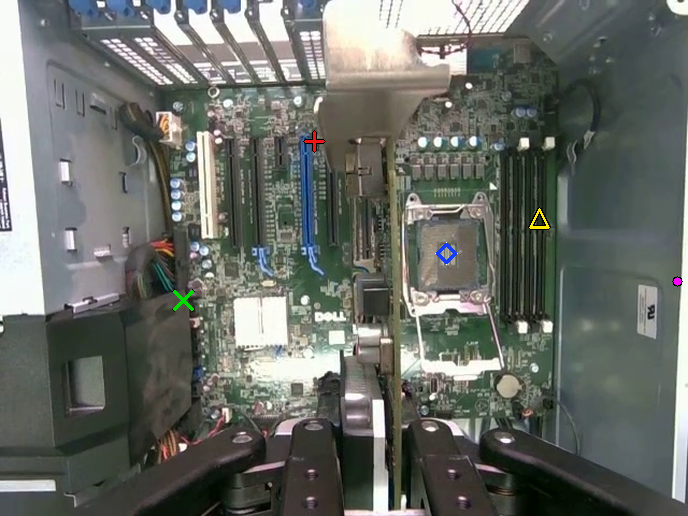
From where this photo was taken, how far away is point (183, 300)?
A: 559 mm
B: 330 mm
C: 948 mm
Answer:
B
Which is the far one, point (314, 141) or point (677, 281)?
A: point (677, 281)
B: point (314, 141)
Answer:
B
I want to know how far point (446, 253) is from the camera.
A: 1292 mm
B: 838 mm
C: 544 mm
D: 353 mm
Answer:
D
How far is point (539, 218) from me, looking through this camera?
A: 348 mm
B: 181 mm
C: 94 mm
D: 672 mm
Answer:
A
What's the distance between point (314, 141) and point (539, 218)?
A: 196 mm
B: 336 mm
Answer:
A
